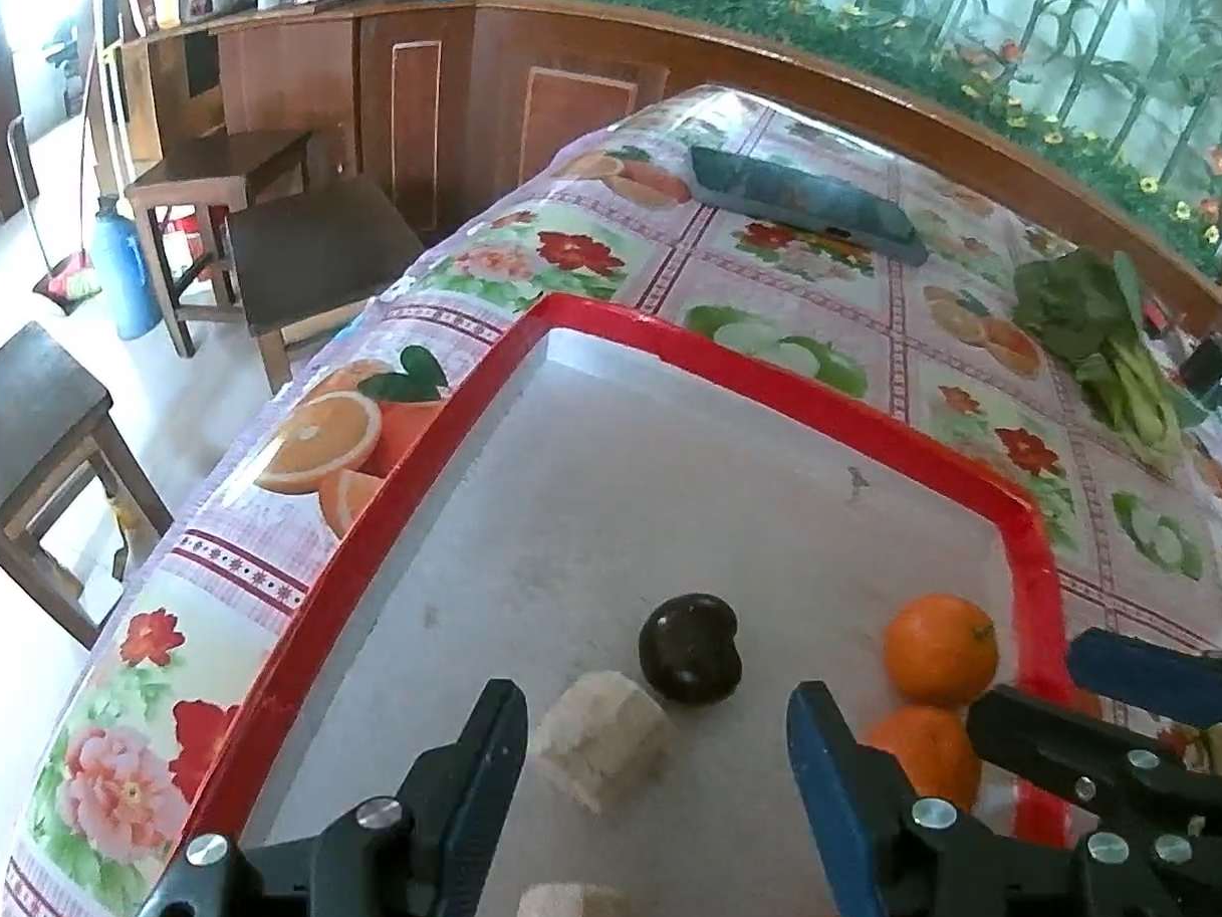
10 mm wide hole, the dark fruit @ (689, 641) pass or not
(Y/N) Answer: N.
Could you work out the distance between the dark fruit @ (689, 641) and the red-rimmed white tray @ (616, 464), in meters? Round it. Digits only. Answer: 0.07
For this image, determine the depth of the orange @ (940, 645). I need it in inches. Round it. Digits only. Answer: 6
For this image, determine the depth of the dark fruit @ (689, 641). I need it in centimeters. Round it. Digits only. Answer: 14
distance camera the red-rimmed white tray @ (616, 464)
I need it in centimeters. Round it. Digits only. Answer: 20
